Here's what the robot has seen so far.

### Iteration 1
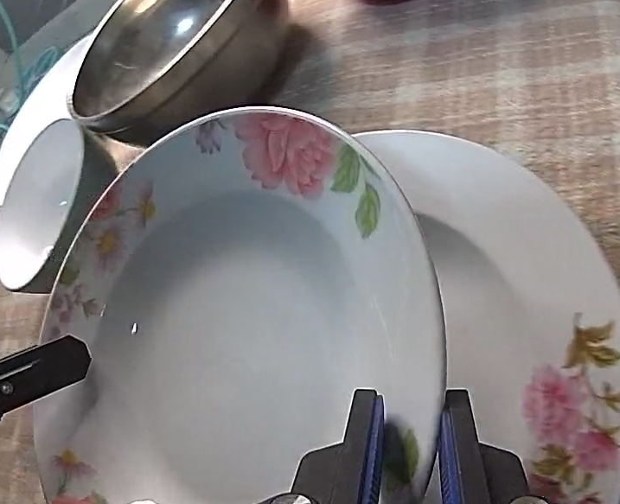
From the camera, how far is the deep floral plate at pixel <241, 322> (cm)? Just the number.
18.2

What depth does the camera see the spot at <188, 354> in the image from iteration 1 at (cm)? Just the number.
19.3


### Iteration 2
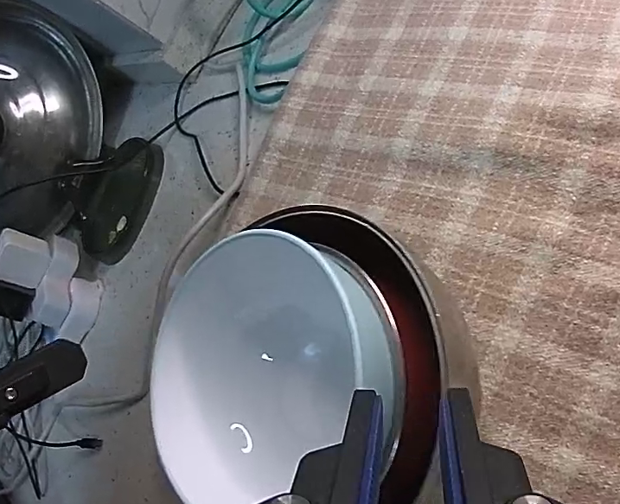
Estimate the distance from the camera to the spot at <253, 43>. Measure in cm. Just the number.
47.6

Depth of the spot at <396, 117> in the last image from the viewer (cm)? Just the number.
29.2

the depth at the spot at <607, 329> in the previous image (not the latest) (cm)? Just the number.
13.4

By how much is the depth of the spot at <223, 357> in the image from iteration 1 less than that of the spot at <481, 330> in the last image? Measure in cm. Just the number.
4.2

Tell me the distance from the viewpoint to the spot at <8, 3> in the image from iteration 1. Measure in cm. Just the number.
60.8

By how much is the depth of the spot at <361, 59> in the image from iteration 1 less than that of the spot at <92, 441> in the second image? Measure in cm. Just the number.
17.8

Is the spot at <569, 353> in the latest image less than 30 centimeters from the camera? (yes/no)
yes

